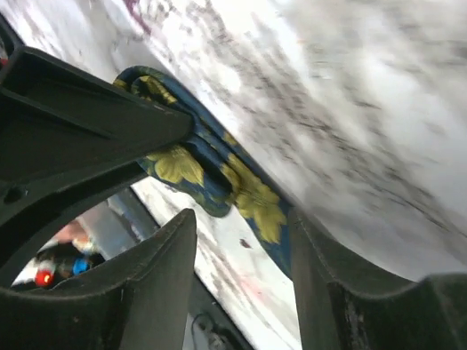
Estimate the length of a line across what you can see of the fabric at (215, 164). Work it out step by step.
Actual size ~ 3.5 cm
Edge pixels: (186, 192), (238, 143)
Size in the image = sqrt((238 - 186)**2 + (192 - 143)**2) = 71 px
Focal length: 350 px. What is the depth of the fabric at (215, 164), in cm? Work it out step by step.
Distance from the camera = focal length * actual size / size in the image = 350 * 3.5 / 71 = 17.3 cm
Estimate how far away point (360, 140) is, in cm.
11.5
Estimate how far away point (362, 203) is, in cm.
13.0
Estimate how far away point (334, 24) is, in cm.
10.0
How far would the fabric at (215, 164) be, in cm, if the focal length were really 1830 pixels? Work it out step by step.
Distance from the camera = focal length * actual size / size in the image = 1830 * 3.5 / 71 = 90.2 cm
